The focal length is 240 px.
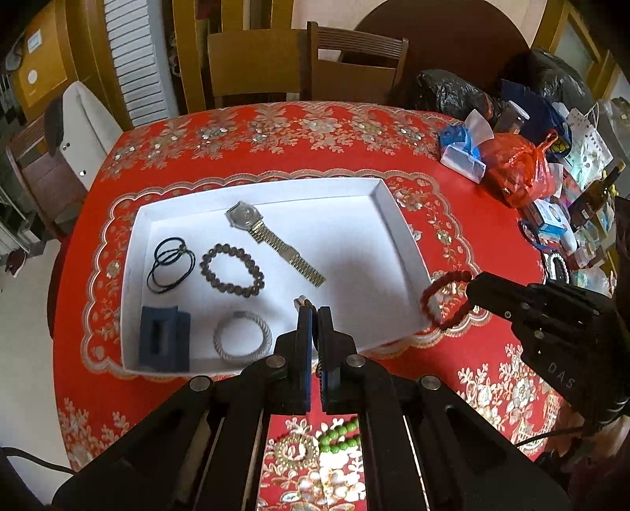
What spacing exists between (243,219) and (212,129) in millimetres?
255

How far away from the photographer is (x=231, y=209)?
294 mm

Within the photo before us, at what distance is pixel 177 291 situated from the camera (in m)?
0.243

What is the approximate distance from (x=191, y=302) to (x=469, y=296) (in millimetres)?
263

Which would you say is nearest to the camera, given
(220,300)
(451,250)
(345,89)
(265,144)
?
(220,300)

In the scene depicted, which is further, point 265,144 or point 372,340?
point 265,144

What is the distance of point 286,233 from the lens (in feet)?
0.970

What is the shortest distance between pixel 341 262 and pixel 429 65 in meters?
0.990

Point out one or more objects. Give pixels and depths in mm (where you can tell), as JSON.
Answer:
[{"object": "white tray", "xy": [397, 220], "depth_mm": 299}, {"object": "red bead bracelet", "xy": [445, 301]}]

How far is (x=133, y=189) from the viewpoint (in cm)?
31.1

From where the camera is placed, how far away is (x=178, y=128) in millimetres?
398

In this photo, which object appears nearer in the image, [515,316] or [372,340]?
[515,316]

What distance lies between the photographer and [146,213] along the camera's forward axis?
0.267m

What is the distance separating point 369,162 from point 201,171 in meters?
0.279

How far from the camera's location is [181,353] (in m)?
0.204

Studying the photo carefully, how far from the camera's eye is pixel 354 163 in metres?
0.380

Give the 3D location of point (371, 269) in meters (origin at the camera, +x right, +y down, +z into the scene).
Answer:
(0.071, 0.014, 0.286)

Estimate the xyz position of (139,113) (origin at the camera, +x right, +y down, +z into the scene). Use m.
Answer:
(-0.734, -0.614, 0.695)
